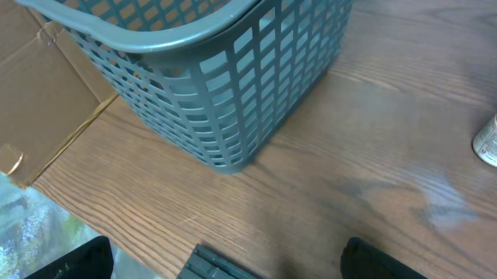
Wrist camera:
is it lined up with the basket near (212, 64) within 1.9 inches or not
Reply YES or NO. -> YES.
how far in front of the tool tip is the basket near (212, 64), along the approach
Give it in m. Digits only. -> 0.172
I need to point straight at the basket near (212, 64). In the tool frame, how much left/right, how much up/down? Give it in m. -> left by 0.010, then up by 0.037
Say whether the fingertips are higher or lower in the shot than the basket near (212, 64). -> Lower.
